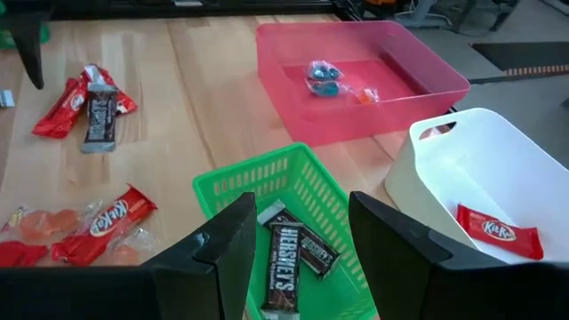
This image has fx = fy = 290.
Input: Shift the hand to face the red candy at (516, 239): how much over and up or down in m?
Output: 0.231 m to the right; 0.127 m down.
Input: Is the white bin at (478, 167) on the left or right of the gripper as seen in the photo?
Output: Right.
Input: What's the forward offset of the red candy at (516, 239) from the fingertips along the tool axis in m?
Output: 0.153 m.
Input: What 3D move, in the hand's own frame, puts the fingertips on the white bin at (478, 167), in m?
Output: 0.229 m to the right; 0.078 m down; 0.231 m forward.
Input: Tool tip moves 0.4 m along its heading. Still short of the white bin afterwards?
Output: No.
